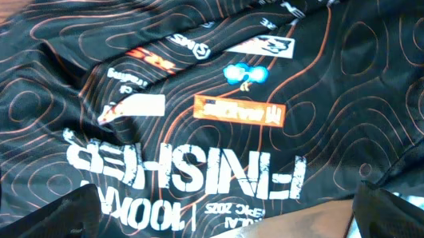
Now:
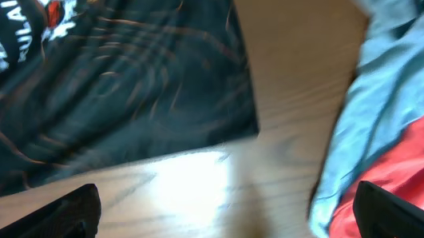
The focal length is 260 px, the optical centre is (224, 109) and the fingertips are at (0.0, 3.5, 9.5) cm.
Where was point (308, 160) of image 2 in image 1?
[330, 237]
